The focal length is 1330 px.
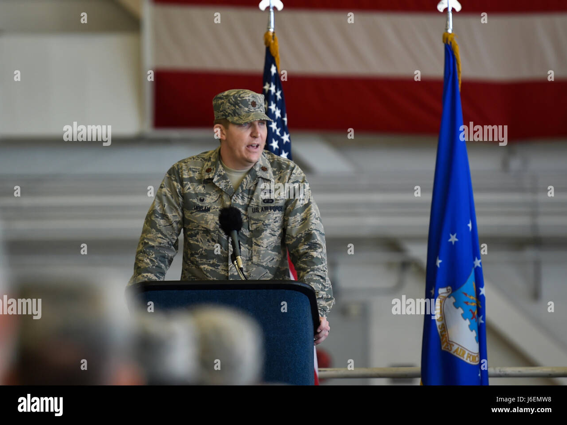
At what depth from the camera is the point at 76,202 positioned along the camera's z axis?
33.9ft

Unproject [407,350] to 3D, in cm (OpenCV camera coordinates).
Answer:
(96, 107, 1029)

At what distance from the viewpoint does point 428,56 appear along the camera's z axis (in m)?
9.84

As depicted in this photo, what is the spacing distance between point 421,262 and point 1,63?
361cm

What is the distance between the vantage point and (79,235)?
10306mm

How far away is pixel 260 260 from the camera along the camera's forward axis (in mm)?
4180

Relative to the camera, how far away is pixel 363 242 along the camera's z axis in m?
10.5

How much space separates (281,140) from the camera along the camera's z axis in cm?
632

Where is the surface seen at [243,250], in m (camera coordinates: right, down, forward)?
(-0.13, 0.12, 4.20)

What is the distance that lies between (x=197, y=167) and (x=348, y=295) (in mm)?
6150

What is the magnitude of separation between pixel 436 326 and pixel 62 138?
5720 millimetres

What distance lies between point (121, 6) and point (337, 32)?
1.85 m

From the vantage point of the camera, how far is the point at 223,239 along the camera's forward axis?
166 inches

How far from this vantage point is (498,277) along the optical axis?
10428 mm

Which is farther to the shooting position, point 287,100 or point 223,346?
point 287,100

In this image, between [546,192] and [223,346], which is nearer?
[223,346]

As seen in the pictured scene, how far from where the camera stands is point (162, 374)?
1.19 m

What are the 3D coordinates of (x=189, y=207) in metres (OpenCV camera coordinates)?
(-0.30, -0.01, 4.25)

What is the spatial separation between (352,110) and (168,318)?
8721 millimetres

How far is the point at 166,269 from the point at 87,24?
679 cm
